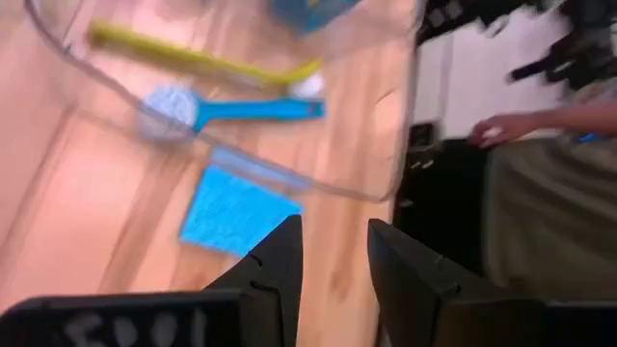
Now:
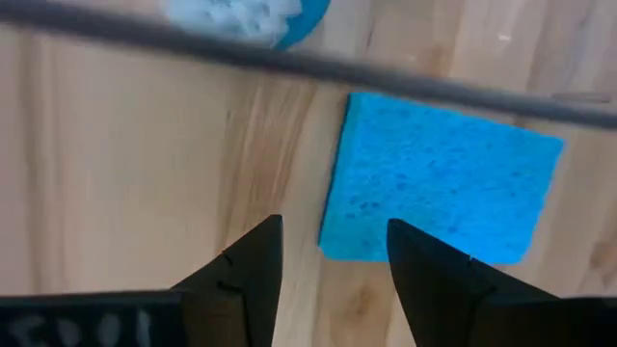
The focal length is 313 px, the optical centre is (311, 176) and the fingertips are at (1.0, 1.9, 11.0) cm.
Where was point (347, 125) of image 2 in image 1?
[201, 182]
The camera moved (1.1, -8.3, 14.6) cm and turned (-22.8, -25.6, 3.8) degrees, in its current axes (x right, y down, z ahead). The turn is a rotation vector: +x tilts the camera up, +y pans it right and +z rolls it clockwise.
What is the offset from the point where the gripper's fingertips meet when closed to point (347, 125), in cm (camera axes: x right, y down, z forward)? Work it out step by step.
In image 1: (201, 182)
Lens distortion: small
Without the rotation = (201, 182) rotated by (22.8, 25.6, -3.8) degrees = (341, 55)
Shift in y = 55 - 125 = -70 px
Pixels from centre = 55 - 176 = -121 px
Depth = (focal length * move down - pixels from centre * move ahead) / shift = (313 * (-8.3) - (-121) * 14.6) / (-70) = (-2597.9 - (-1766.6)) / (-70) = -831.3 / (-70) = 11.9 cm
Right of the camera = (x - centre x) * depth / focal length = (347 - 311) * 11.9 / 313 = 1.4 cm
Down from the camera = (y - centre y) * depth / focal length = (125 - 176) * 11.9 / 313 = -1.9 cm
From the fingertips = (right, down, depth) - fingertips = (1.4, -1.9, 11.9) - (1.0, 1.9, 11.0) = (0.4, -3.8, 0.9) cm
Would the fingertips close on that exact spot? no
